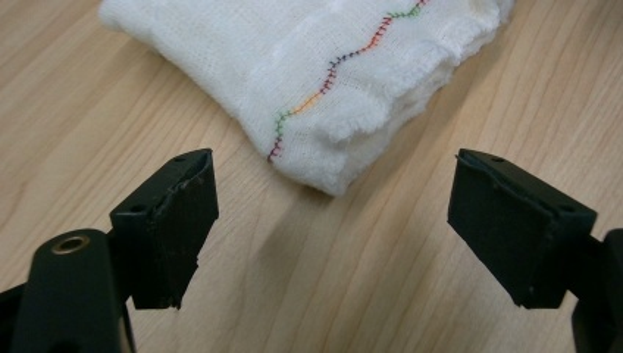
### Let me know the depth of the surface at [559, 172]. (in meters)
Approximately 0.121 m

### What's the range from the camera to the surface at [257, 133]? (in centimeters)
Approximately 12.2 cm

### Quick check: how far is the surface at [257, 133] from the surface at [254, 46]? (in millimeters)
Approximately 36 mm

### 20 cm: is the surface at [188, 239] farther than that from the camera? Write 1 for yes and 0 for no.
0

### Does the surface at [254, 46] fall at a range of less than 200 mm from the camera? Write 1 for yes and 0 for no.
1

